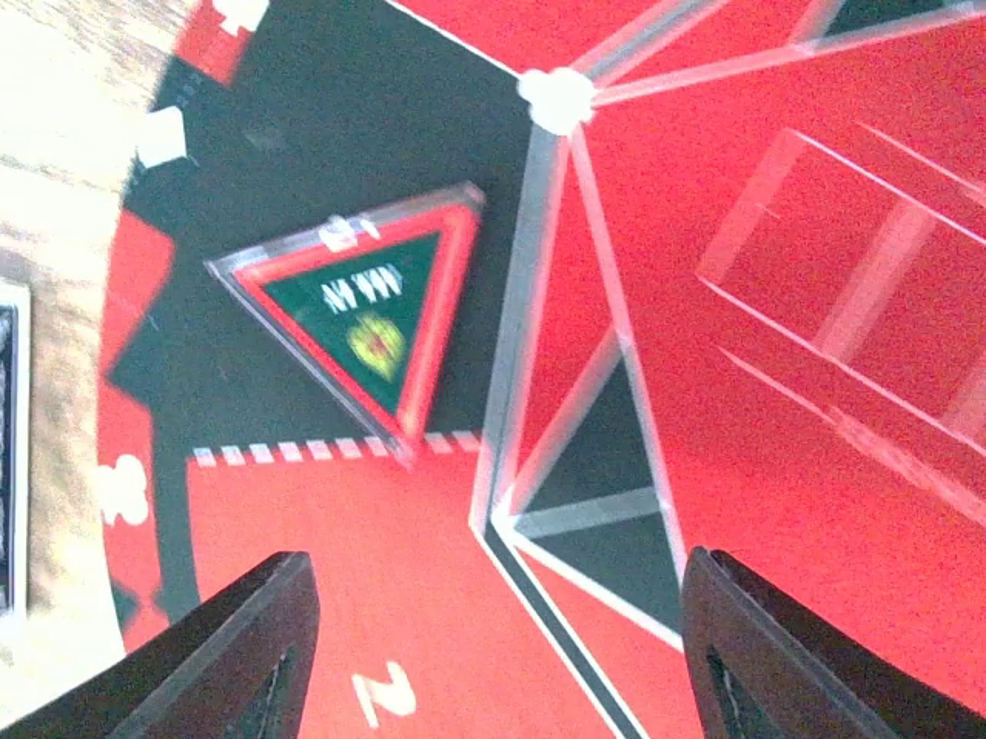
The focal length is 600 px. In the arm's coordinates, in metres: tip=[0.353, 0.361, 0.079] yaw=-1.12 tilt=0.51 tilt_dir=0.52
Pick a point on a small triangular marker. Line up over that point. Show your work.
Small triangular marker: pixel (358, 293)
Where the gripper would land: (509, 522)
Gap right in the image ≈ -0.038 m
Gap up in the image ≈ 0.059 m
Image right, in the arm's axes = (cos(yaw), sin(yaw)) = (cos(-1.12), sin(-1.12)) = (0.436, -0.900)
Image up, in the arm's axes = (-sin(yaw), cos(yaw)) = (0.900, 0.436)
Move = gap right · image right + gap up · image up = -0.038 · (0.436, -0.900) + 0.059 · (0.900, 0.436) = (0.037, 0.060) m
New position = tip + move = (0.353, 0.361) + (0.037, 0.060) = (0.390, 0.421) m
Length of the move = √(0.037² + 0.060²) = 0.070 m
Already lined up (within 0.02 m)? 0.070 ≥ 0.02, so no
